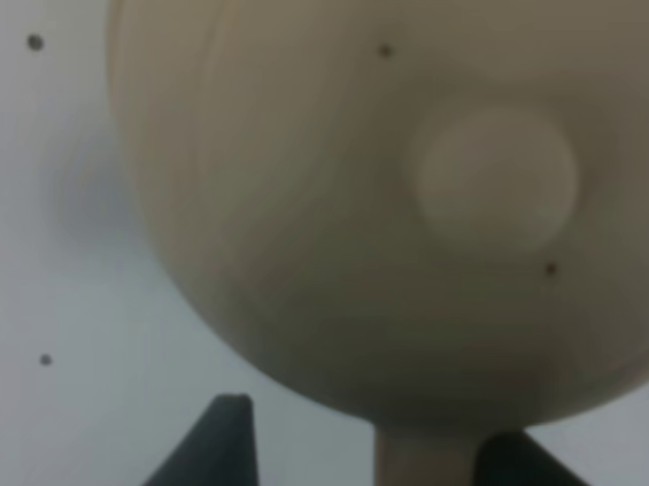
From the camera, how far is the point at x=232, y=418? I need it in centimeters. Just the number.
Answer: 10.5
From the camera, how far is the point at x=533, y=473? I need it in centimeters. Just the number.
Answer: 8.7
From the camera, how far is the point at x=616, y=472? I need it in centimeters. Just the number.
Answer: 16.0
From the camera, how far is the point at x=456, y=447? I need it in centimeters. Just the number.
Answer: 10.3
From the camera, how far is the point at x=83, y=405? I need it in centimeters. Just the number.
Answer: 16.1
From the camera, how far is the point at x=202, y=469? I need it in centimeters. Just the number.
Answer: 9.1
